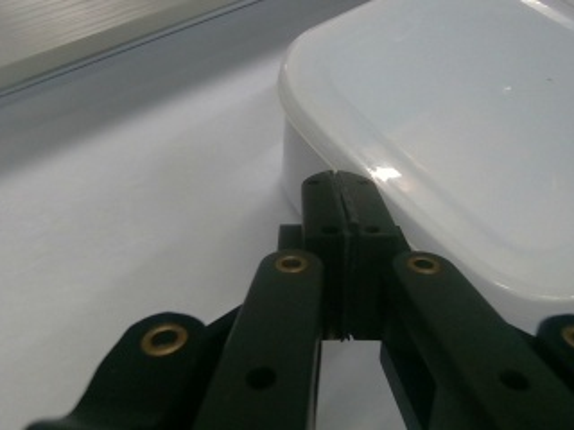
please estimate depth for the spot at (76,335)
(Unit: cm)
13.5

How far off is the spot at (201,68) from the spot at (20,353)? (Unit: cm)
14.8

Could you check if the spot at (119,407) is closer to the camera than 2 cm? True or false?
false

